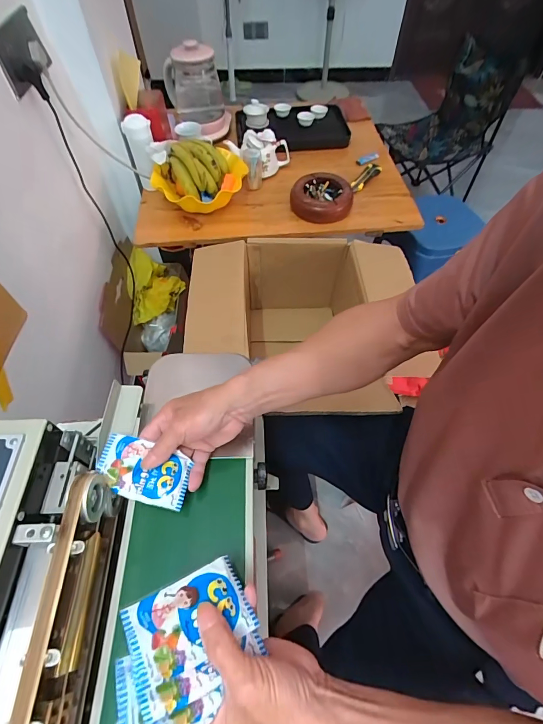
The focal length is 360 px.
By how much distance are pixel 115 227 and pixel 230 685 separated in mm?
1119

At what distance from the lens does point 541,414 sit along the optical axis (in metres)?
0.236

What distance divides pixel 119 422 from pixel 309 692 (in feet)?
1.158

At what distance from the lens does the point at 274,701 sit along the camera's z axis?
0.889ft

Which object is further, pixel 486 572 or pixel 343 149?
pixel 343 149

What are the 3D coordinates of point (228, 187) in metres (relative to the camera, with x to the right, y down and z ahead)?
(-0.112, -0.452, 0.928)

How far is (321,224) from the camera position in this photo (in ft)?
3.153

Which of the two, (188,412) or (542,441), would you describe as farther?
(188,412)

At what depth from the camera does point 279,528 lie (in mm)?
1001

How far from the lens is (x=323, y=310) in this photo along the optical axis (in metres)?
1.069

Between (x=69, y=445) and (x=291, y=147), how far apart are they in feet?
3.762

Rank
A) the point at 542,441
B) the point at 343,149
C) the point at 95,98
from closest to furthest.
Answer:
the point at 542,441 → the point at 95,98 → the point at 343,149

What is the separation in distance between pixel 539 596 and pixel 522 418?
0.374ft

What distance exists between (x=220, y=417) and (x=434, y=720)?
314 mm

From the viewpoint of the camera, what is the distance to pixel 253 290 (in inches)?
38.90

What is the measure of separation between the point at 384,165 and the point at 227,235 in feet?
1.868

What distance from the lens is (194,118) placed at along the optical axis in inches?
47.82

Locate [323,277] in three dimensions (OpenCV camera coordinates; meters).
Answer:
(0.142, -0.231, 0.978)

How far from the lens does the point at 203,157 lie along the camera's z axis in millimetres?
922

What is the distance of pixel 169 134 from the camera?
3.474ft

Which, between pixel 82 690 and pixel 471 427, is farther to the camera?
pixel 82 690

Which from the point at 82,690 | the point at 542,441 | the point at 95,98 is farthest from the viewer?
the point at 95,98

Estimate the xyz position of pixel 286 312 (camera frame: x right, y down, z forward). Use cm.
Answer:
(4.4, -14.6, 105.7)
